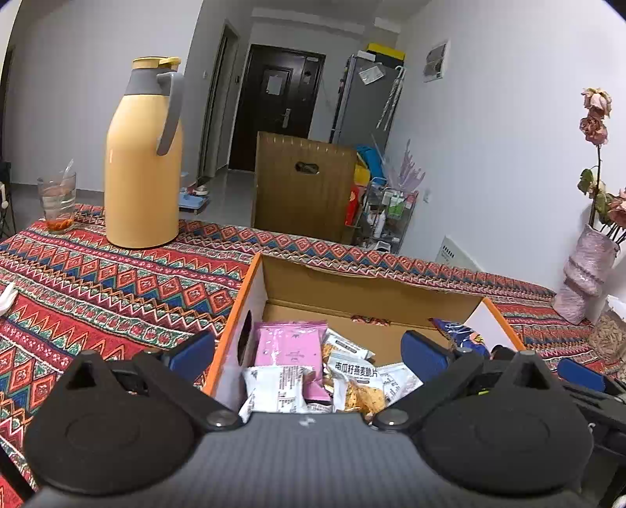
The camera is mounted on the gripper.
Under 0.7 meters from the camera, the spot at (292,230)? No
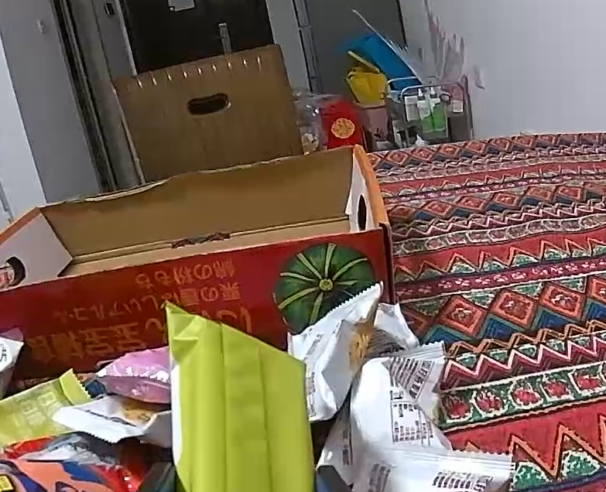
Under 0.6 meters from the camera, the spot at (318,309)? Yes
